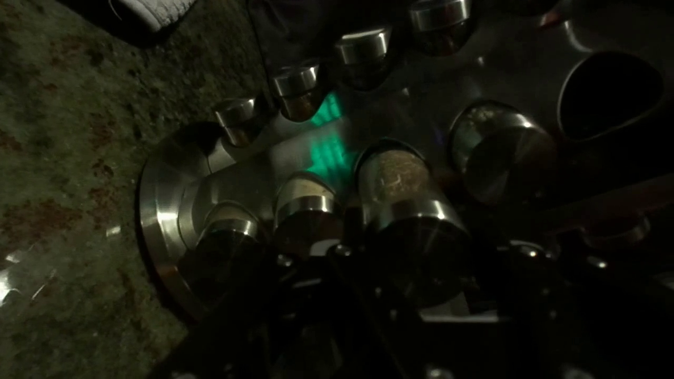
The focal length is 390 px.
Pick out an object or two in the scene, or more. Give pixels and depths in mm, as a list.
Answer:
- rack [247,182]: 259 mm

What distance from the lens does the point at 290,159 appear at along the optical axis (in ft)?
0.82

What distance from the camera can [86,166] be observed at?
0.829 ft

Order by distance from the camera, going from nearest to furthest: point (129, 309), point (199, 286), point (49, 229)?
1. point (49, 229)
2. point (129, 309)
3. point (199, 286)

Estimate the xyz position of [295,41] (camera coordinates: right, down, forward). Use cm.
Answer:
(-7.7, -25.7, 66.4)

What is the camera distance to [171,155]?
0.30 meters

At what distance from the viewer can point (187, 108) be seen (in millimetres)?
364

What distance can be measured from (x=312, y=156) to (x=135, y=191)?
138mm

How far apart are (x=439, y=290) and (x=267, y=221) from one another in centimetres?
13.2

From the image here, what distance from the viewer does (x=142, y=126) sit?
308mm

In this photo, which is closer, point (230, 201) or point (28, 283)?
point (28, 283)

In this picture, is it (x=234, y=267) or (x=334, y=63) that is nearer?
(x=234, y=267)

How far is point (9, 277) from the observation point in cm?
19.6

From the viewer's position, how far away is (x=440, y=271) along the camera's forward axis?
5.66 inches

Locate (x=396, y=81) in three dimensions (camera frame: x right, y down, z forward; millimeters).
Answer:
(41, -79, 278)

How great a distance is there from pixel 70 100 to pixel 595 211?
34.4 cm

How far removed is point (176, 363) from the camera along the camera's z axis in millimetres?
80

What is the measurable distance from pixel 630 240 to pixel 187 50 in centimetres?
40.8
